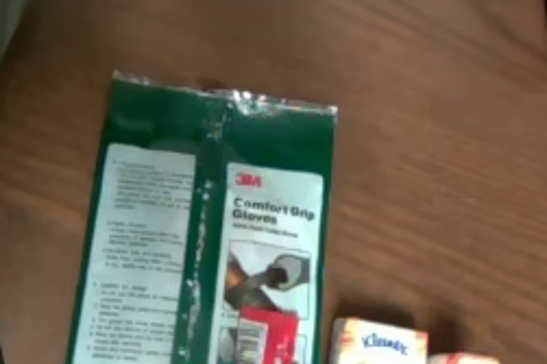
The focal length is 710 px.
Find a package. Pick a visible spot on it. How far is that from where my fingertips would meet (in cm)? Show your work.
Where the fingertips would meet: at (288, 354), depth ≈ 9.5 cm
Package: at (214, 160), depth ≈ 42.4 cm
Ahead = object depth - fingertip depth = 42.4 - 9.5 = 32.9 cm
Right of the fingertips ≈ -4.7 cm
Down from the fingertips ≈ 0.0 cm
Straight-line distance = √(ahead² + right² + down²) = √(32.9² + (-4.7)² + 0.0²) = 33.2 cm
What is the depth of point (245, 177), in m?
0.42
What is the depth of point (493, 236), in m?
0.47
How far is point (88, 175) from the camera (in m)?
0.41
